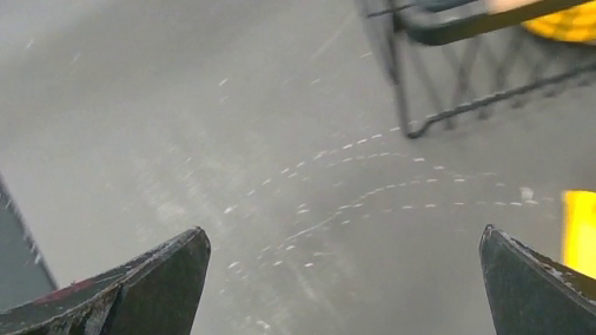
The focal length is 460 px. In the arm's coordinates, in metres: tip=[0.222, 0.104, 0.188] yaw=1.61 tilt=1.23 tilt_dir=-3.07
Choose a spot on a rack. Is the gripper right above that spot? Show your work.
Rack: pixel (488, 69)
Going straight down, the gripper lands at: (365, 300)
Error right in the picture ≈ 0.098 m
Error up in the picture ≈ 0.177 m
Picture right, in the arm's axes = (cos(yaw), sin(yaw)) = (cos(1.61), sin(1.61)) = (-0.039, 0.999)
Picture up, in the arm's axes = (-sin(yaw), cos(yaw)) = (-0.999, -0.039)
Move = error right × picture right + error up × picture up = 0.098 × (-0.039, 0.999) + 0.177 × (-0.999, -0.039) = (-0.181, 0.091) m
Target = tip + move = (0.222, 0.104) + (-0.181, 0.091) = (0.041, 0.195) m
Distance to move = √((-0.181)² + 0.091²) = 0.203 m
Lined up (within 0.02 m)? 0.203 ≥ 0.02, so no
